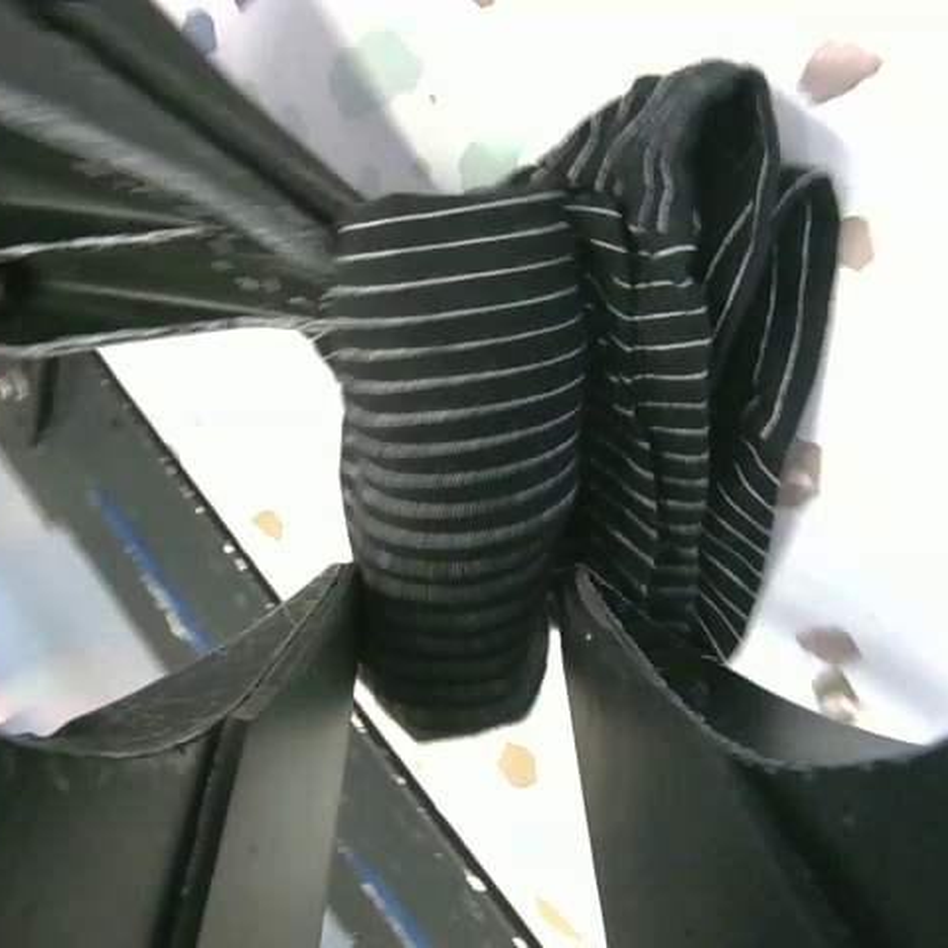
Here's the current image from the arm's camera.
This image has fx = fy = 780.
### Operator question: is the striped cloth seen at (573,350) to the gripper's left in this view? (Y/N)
N

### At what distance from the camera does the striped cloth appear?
About 12.3 cm.

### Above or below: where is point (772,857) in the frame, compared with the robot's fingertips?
Below.

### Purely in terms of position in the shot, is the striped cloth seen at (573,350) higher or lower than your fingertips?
Higher.

